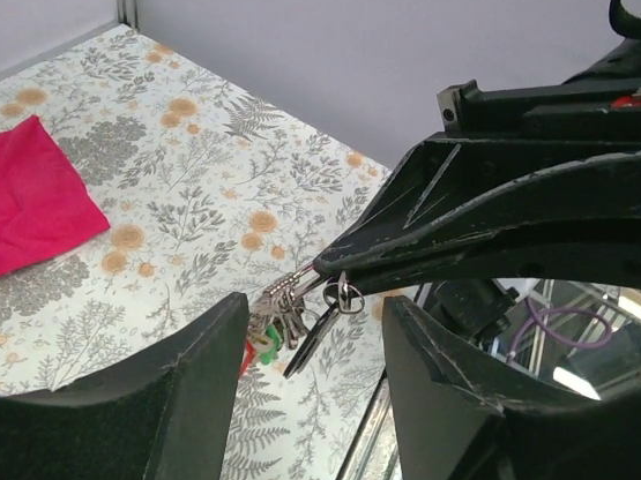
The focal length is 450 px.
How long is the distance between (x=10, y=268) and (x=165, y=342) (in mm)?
510

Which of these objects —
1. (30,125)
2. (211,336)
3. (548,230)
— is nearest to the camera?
(211,336)

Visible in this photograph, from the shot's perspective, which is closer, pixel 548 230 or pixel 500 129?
pixel 548 230

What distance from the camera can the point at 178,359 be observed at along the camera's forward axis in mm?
88

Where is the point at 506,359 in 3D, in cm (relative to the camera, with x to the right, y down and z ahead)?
(25.9, 16.6, 61.7)

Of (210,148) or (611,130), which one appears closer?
(611,130)

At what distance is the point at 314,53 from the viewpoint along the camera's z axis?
0.776 meters

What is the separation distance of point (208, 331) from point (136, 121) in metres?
0.689

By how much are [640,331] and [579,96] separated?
73.1cm

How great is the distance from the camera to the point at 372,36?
71.4cm

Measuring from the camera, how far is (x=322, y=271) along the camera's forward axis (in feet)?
0.595

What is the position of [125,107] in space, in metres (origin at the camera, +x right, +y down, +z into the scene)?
(-0.311, -0.211, 0.719)

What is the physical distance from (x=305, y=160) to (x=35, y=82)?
43.9cm

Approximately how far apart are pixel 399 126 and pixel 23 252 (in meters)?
0.598

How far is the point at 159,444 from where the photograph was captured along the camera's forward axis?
70mm

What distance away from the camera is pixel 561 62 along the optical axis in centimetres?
62.6

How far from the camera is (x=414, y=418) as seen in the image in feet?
0.346

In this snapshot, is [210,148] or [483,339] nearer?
[483,339]

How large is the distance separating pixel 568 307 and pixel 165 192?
2.104 feet

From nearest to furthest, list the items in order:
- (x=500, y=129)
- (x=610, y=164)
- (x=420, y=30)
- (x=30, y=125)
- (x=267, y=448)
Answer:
(x=610, y=164), (x=500, y=129), (x=267, y=448), (x=30, y=125), (x=420, y=30)

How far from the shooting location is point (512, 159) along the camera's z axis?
169 millimetres

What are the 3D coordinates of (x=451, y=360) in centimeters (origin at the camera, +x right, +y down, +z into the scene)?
(2.6, 2.4, 8.8)

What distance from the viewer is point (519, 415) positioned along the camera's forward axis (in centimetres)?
5.0
